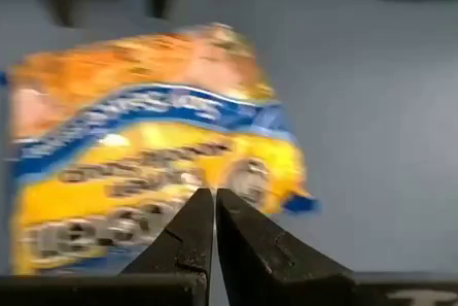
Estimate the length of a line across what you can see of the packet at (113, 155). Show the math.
True span: about 11.2 cm
Opposite edges: (13, 173), (285, 125)
Span in pixels = sqrt((285 - 13)^2 + (173 - 125)^2) = 276 px
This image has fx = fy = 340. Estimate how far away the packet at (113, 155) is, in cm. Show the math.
Depth = focal length * true span / span in pixels = 340 * 11.2 / 276 = 13.8 cm
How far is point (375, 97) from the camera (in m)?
0.197
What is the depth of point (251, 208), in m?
0.089
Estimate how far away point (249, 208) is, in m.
0.089
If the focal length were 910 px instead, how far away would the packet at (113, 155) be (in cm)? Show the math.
Depth = focal length * true span / span in pixels = 910 * 11.2 / 276 = 36.9 cm
